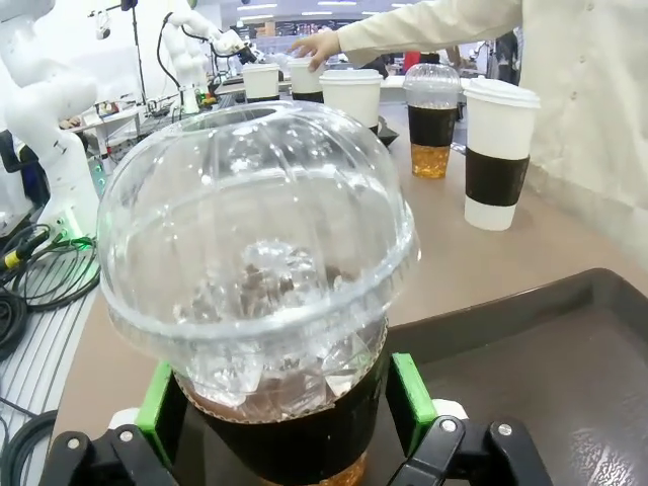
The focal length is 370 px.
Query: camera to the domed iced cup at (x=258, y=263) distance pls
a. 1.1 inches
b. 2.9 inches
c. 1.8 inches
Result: b. 2.9 inches
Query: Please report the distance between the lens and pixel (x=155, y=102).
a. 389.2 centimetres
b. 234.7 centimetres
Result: b. 234.7 centimetres
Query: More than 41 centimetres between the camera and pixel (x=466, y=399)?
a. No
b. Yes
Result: a. No
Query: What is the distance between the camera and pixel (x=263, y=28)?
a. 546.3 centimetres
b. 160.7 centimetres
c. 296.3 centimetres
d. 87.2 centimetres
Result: a. 546.3 centimetres
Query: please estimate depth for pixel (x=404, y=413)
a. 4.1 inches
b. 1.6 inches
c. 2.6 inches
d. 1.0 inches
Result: a. 4.1 inches
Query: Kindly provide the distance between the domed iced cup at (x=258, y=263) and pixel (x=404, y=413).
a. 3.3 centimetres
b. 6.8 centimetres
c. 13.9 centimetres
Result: b. 6.8 centimetres
